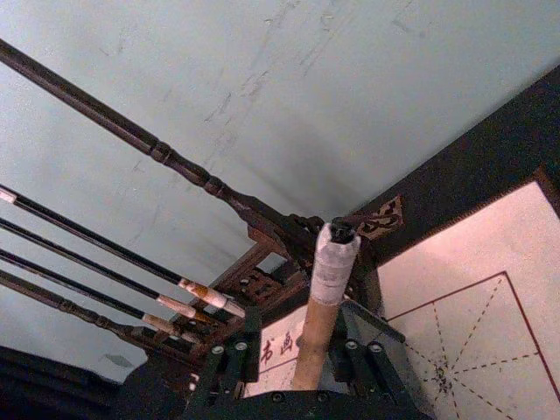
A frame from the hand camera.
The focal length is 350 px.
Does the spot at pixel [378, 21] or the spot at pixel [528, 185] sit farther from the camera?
The spot at pixel [378, 21].
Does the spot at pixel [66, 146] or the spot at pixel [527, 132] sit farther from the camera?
The spot at pixel [66, 146].
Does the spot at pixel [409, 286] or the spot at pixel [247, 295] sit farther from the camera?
The spot at pixel [247, 295].
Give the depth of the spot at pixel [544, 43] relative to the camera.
25 centimetres.
